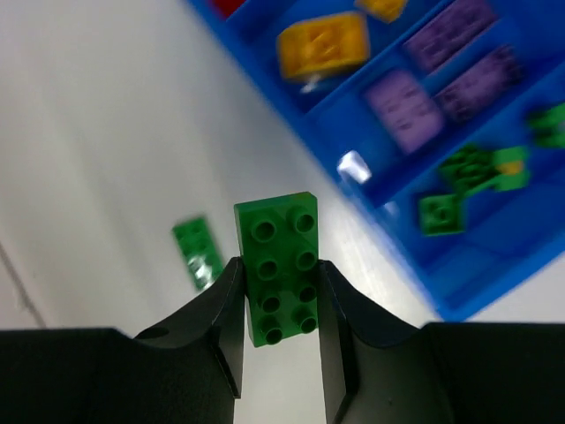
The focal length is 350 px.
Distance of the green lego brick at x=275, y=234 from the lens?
Approximately 12.4 centimeters
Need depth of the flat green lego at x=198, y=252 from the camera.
Approximately 31.1 centimeters
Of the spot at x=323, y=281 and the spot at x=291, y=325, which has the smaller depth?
The spot at x=323, y=281
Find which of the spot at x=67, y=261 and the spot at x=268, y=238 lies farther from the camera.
The spot at x=67, y=261
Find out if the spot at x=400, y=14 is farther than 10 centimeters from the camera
Yes
